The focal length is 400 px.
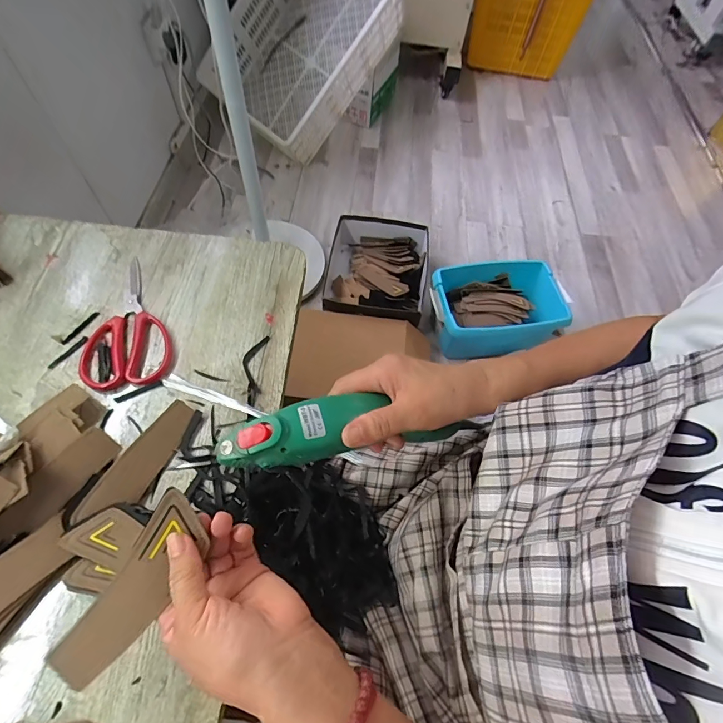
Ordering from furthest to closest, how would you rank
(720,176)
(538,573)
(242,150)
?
(720,176) → (242,150) → (538,573)

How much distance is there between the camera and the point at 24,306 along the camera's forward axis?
0.506 metres

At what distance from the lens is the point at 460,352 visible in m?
1.103

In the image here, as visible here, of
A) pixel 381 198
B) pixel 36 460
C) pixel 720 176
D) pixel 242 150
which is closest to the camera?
pixel 36 460

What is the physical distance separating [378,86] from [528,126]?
2.231 feet

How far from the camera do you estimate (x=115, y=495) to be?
15.30 inches

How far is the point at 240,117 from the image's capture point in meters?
0.862

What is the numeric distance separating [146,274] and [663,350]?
22.34 inches

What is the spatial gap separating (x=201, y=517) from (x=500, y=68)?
2.589m

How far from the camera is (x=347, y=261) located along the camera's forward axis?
130.3cm

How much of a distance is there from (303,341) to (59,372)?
70.2cm

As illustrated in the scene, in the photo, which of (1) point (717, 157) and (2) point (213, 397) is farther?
(1) point (717, 157)

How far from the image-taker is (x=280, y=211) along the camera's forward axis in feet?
4.928

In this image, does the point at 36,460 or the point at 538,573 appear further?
the point at 36,460

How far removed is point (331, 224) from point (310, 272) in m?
0.259

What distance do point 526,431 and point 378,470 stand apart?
0.194m

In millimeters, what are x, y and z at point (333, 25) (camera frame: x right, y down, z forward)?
(-105, -1283, 1525)

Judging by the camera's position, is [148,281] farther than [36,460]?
Yes

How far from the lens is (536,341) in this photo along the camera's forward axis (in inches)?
43.36

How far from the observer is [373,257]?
1.238 metres

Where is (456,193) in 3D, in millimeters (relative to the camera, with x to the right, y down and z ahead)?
(356, -632, 1499)

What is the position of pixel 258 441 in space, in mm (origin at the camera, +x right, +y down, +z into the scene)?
(-70, 54, 271)

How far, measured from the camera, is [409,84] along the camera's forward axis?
1.912 metres
